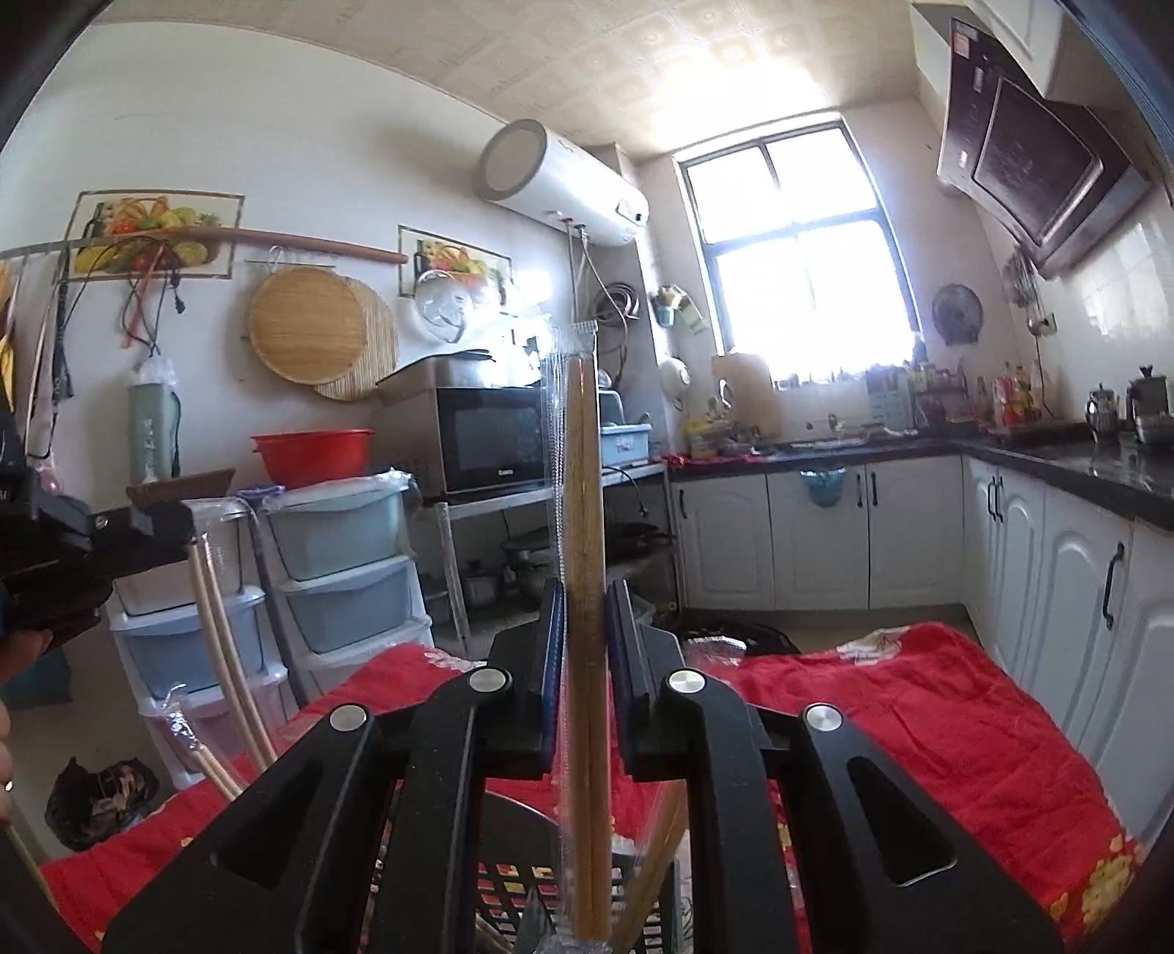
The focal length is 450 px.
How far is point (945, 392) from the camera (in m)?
1.55
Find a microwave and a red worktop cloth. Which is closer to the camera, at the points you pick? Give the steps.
Microwave: pixel (458, 439), depth ≈ 105.5 cm
Red worktop cloth: pixel (923, 690), depth ≈ 30.8 cm
Comparison: 30.8 < 105.5
Closer: red worktop cloth
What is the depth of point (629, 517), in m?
2.08
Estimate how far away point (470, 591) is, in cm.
129.4
